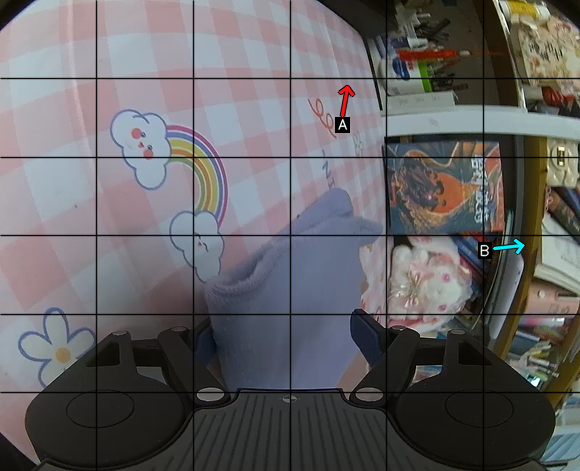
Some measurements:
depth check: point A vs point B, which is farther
Point B.
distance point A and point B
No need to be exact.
About 52 cm.
